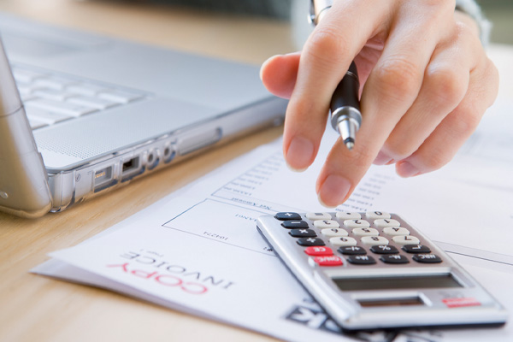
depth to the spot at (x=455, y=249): 485 millimetres.
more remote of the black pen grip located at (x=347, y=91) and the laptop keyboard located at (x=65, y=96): The laptop keyboard.
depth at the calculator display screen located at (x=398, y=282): 424 millimetres.
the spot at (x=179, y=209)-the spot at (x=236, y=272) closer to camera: The spot at (x=236, y=272).
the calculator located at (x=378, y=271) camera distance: 428 millimetres.
